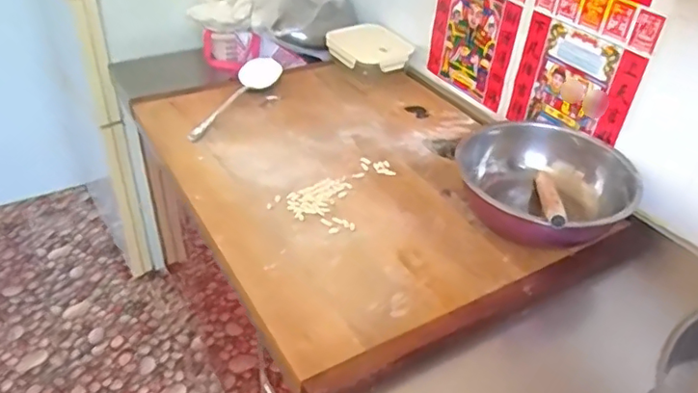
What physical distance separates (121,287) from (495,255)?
1.525 meters

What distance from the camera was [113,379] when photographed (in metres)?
1.644

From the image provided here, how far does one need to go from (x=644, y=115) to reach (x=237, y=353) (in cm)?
130.5

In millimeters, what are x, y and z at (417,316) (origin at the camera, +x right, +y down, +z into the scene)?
(90, 157, 730)

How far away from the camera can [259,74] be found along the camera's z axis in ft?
4.091

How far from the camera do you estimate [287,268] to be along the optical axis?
30.96 inches

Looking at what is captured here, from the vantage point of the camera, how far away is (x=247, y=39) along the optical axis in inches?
54.57

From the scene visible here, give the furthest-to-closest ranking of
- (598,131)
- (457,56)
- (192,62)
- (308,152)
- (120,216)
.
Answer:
(120,216) → (192,62) → (457,56) → (308,152) → (598,131)

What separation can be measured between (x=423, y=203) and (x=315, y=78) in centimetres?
50.4

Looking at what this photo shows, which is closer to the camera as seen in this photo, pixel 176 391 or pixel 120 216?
pixel 176 391

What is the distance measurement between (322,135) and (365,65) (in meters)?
0.275

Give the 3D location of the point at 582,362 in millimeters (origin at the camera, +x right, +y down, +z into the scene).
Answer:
(356, 253, 850)

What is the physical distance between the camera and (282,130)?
1112 millimetres

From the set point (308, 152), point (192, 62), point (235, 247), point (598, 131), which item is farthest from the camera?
point (192, 62)

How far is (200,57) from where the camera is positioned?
154.1 cm

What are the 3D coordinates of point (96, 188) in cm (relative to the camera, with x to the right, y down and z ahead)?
(-107.9, -3.5, 238.8)

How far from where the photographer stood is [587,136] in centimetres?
92.2

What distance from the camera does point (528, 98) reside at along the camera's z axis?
3.483 feet

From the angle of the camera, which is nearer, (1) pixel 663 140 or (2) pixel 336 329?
(2) pixel 336 329

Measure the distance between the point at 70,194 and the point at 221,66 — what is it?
1.354 metres

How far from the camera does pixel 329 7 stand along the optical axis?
139.7 cm

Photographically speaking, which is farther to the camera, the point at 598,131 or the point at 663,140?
the point at 598,131

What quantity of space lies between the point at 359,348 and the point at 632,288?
0.481m
